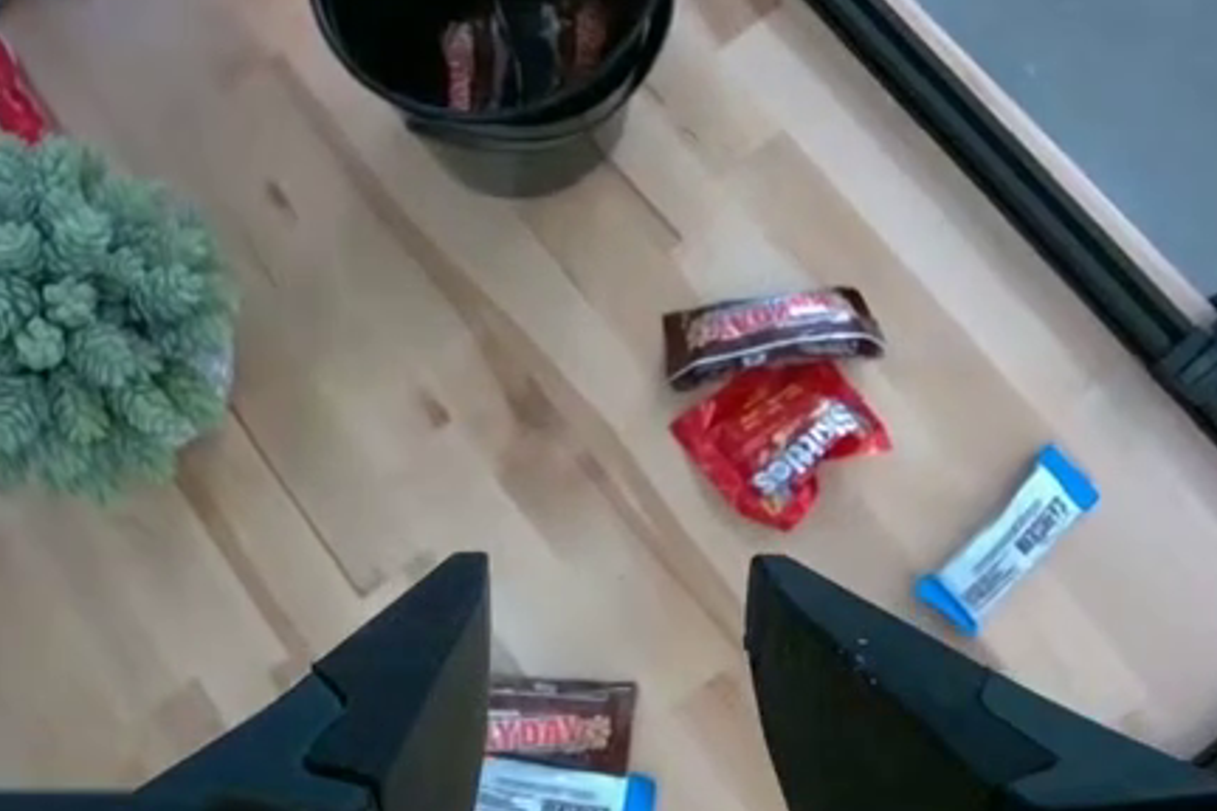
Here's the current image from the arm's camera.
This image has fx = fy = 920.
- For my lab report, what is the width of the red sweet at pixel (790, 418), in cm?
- roughly 7.9 cm
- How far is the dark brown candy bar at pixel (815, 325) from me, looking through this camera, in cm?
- About 41.4 cm.
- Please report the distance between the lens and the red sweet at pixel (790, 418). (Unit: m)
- 0.422 m or so.
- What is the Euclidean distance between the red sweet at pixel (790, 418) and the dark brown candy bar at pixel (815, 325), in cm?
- It's about 4.4 cm.
